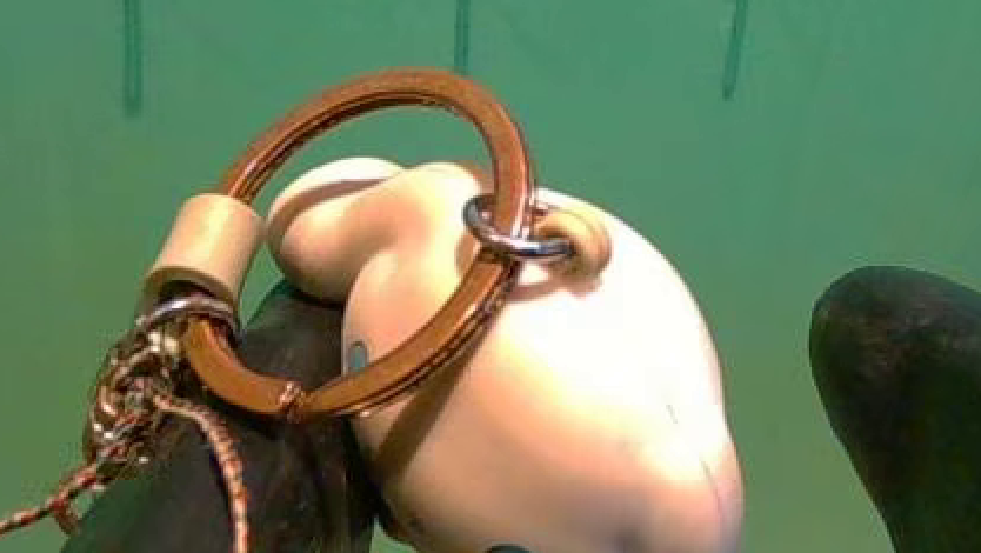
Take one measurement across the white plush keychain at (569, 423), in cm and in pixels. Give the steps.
Actual span: about 2.9 cm
Edges: (386, 500), (716, 362)
Apparent span = sqrt((716 - 386)^2 + (500 - 362)^2) = 358 px
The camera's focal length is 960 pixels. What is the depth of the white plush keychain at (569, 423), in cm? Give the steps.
Depth = focal length * actual span / apparent span = 960 * 2.9 / 358 = 7.8 cm
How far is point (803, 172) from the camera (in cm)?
35.0
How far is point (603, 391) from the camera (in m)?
0.073
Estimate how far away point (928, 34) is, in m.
0.336
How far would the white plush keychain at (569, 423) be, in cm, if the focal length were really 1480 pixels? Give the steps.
Depth = focal length * actual span / apparent span = 1480 * 2.9 / 358 = 12.0 cm
